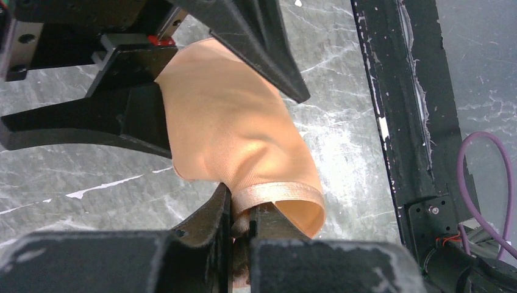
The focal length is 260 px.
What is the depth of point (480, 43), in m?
0.38
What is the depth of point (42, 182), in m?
0.34
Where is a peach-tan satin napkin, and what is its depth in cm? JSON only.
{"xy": [239, 148], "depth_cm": 12.1}
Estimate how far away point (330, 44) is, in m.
0.36
